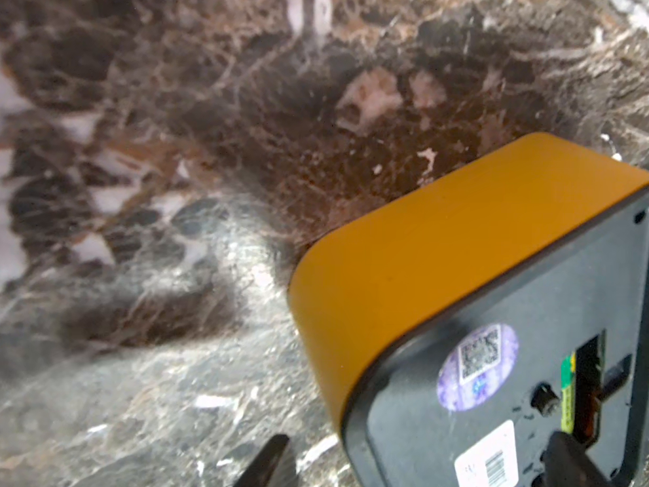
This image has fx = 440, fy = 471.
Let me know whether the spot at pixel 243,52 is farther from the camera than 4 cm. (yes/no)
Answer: Yes
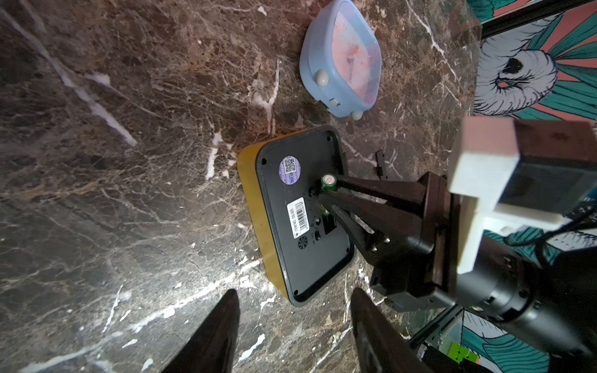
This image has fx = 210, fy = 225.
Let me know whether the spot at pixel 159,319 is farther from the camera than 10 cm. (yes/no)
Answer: Yes
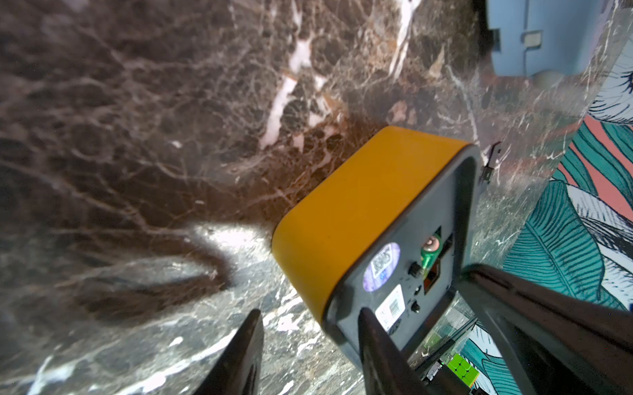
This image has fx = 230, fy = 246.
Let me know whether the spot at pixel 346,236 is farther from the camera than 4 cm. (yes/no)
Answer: Yes
